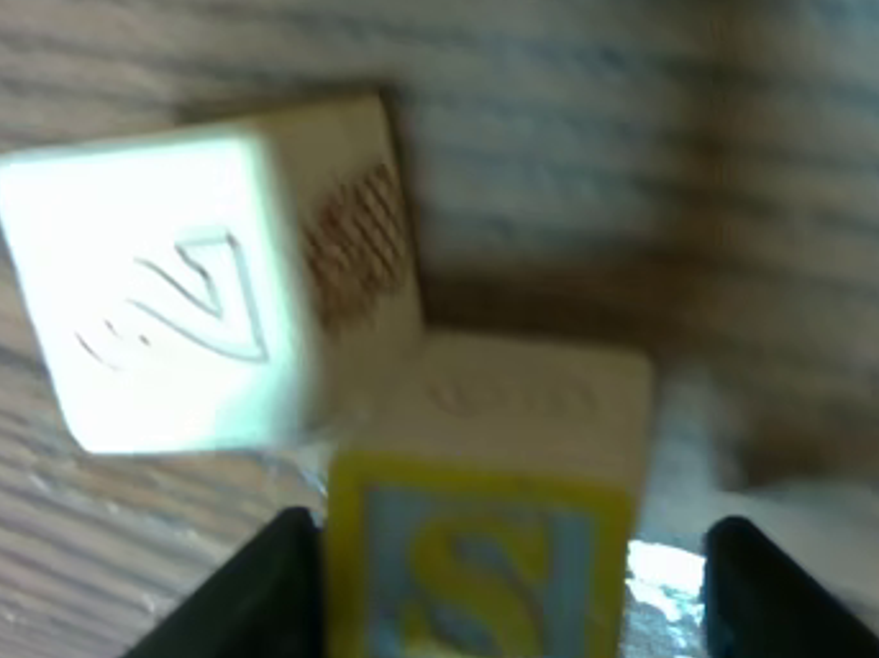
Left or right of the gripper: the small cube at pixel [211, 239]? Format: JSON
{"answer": "left"}

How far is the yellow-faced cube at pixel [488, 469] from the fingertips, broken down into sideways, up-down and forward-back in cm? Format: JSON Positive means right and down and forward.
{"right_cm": -0.4, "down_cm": -2.1, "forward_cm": -1.0}

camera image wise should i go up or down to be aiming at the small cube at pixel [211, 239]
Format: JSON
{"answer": "up"}

